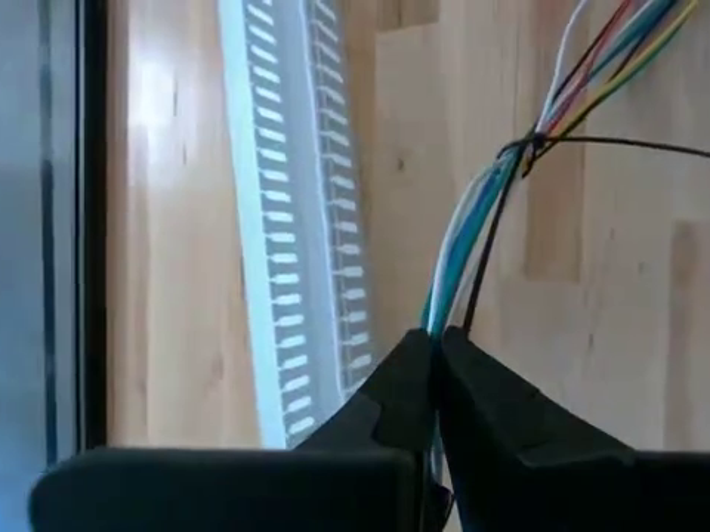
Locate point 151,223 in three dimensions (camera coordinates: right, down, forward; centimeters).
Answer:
(-17.9, -3.7, 43.3)

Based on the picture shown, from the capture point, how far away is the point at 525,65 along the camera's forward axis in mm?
274

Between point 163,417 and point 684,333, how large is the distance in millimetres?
405

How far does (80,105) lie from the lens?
1.502ft

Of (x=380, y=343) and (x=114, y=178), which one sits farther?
(x=114, y=178)

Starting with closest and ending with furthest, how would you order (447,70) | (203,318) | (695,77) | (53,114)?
(695,77)
(447,70)
(203,318)
(53,114)

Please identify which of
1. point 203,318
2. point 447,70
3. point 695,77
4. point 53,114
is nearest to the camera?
point 695,77

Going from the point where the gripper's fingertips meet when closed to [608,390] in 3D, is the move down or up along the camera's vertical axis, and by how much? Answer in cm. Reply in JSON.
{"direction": "down", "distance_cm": 5.0}

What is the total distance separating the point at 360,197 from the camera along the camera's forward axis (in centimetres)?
32.8

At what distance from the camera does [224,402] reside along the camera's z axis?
39.6 centimetres

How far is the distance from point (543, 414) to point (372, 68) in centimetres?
30.1

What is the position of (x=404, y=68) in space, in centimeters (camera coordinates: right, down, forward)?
(3.3, -12.9, 31.1)

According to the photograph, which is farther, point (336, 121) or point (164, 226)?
point (164, 226)

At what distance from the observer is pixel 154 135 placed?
0.429 metres

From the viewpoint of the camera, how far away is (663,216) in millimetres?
242

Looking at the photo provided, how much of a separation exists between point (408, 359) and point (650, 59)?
247 millimetres

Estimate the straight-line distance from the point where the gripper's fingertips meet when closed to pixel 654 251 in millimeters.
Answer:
198

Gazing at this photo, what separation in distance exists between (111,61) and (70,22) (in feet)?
0.183

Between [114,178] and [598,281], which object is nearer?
[598,281]

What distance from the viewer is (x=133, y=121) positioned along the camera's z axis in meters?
0.441

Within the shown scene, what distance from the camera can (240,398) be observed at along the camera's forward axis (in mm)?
387

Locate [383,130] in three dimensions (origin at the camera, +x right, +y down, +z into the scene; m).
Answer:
(0.020, -0.090, 0.320)

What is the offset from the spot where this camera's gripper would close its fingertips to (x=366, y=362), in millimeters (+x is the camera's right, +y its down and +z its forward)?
(-9, 43, 203)

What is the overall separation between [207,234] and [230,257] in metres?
0.031

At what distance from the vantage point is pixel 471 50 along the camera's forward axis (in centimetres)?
28.9

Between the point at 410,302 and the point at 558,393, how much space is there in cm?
10.5

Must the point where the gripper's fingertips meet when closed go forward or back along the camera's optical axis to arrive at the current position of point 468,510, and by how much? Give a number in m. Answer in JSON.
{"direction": "back", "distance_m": 0.032}
